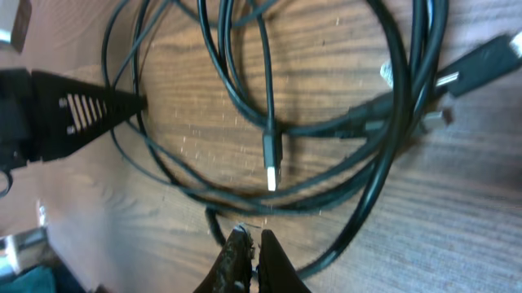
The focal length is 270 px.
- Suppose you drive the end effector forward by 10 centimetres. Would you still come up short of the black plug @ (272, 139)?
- no
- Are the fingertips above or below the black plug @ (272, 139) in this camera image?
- below
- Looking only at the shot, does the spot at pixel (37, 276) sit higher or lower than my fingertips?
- lower
